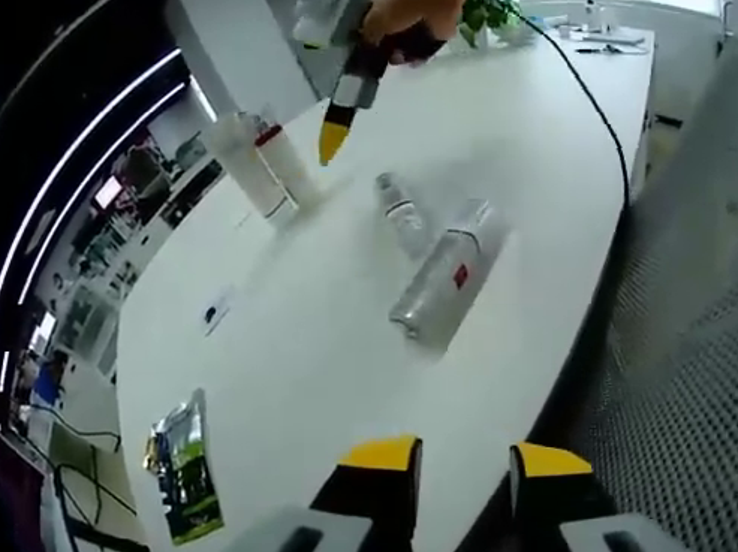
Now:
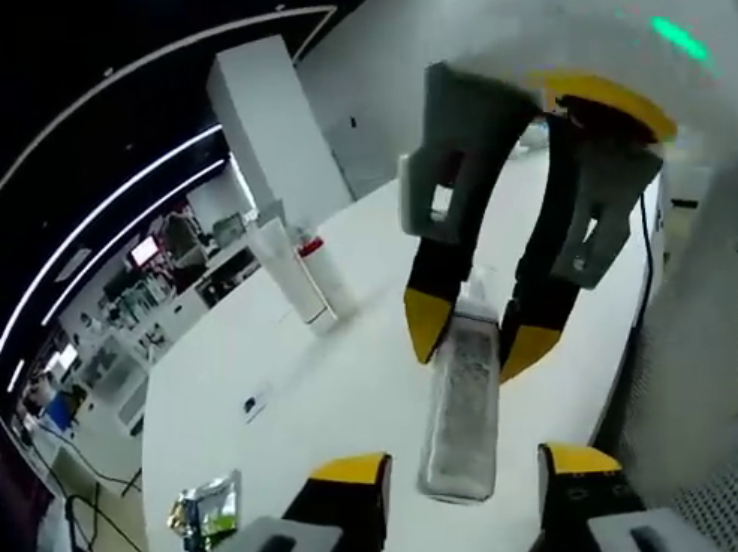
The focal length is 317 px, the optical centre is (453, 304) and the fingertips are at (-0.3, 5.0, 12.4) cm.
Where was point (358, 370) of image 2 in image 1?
[321, 259]
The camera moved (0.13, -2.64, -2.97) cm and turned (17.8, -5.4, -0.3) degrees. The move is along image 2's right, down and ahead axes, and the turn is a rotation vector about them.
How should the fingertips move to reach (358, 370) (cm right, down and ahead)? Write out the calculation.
Match in image 1: (321, 259)
Lens distortion: too large to triangulate
Depth ~ 35.6 cm
Right of the camera ~ -11.1 cm
Down from the camera ~ 7.8 cm
Offset = (right, down, depth) - fingertips = (-11.1, 7.8, 35.6) - (-0.3, 5.0, 12.4) = (-10.8, 2.8, 23.2) cm
Is that point where the fingertips would close? no
